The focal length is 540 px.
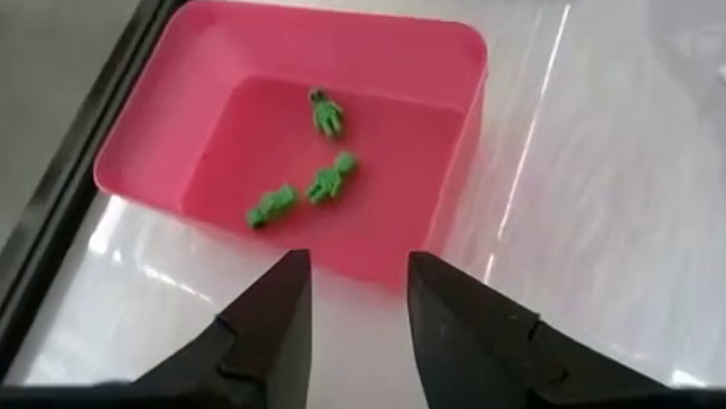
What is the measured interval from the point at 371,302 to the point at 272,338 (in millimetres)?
217

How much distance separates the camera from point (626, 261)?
0.258m

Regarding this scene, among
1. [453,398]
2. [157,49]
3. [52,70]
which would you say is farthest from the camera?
[52,70]

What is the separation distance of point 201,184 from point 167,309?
0.079 metres

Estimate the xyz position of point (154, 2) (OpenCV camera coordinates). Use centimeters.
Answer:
(-15.9, -15.4, 39.1)

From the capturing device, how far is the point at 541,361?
67 mm

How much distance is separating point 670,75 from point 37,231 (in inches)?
15.08

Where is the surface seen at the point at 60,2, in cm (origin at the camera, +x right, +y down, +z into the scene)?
(-112.1, -74.9, 186.7)

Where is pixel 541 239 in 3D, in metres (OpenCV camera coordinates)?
(0.085, 0.017, 0.271)

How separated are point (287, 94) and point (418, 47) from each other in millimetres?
104

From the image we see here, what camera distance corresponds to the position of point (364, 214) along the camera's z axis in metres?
0.299

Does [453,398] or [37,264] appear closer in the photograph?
[453,398]

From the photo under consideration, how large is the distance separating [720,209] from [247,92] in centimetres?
26.4

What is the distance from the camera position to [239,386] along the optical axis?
0.184 ft

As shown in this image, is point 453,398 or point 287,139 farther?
point 287,139

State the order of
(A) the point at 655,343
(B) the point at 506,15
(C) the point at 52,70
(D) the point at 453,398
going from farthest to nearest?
(C) the point at 52,70
(B) the point at 506,15
(A) the point at 655,343
(D) the point at 453,398

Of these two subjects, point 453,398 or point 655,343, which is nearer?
point 453,398

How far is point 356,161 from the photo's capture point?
0.311 meters

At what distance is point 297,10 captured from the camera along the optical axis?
0.276 meters

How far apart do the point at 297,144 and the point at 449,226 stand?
0.105 metres

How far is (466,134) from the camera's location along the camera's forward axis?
0.244m

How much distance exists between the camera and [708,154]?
0.868 ft

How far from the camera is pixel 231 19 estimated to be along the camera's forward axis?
30.4cm
